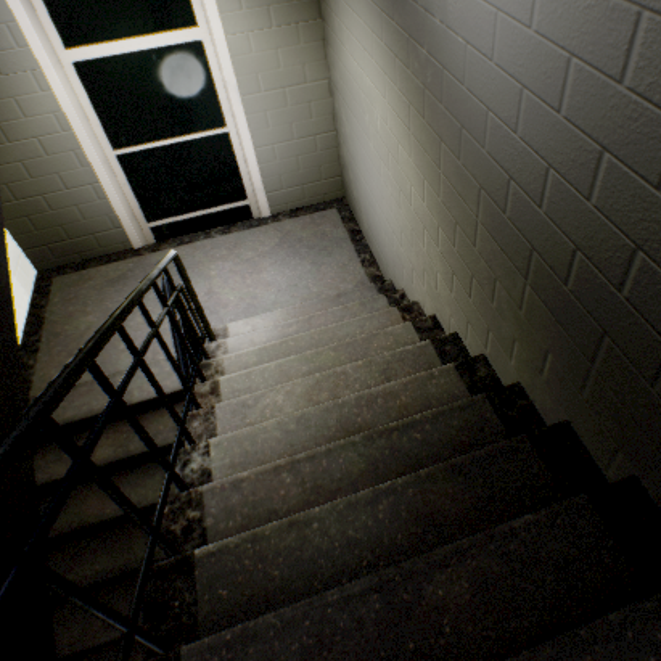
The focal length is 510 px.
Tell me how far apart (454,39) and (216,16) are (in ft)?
8.68

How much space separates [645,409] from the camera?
1.38 m

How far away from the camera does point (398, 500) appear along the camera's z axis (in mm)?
1778

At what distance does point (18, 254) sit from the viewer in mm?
4754

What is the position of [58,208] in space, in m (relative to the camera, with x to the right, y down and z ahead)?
(-2.36, -1.09, 4.61)

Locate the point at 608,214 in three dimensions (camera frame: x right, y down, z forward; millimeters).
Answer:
(729, -304, 1263)

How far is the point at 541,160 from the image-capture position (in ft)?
4.88

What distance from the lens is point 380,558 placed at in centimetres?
168

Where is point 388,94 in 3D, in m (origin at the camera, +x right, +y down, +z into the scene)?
(0.33, -1.35, 2.78)

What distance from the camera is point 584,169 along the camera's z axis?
1299 mm

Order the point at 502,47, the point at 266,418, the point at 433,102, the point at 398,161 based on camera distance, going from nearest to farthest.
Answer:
the point at 502,47 → the point at 433,102 → the point at 266,418 → the point at 398,161

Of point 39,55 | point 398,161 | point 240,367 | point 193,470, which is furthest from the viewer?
point 39,55

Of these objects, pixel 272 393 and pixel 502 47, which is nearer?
pixel 502 47

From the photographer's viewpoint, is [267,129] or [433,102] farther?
[267,129]

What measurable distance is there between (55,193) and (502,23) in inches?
165

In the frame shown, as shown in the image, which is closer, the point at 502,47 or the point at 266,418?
the point at 502,47

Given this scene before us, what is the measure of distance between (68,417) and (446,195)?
3114mm

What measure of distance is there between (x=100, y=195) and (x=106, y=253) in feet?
2.14

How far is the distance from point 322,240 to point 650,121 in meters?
3.89

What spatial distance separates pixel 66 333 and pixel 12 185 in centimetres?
130

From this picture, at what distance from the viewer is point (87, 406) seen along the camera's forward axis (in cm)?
397

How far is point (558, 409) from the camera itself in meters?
1.90

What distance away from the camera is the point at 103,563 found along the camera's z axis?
3788 mm
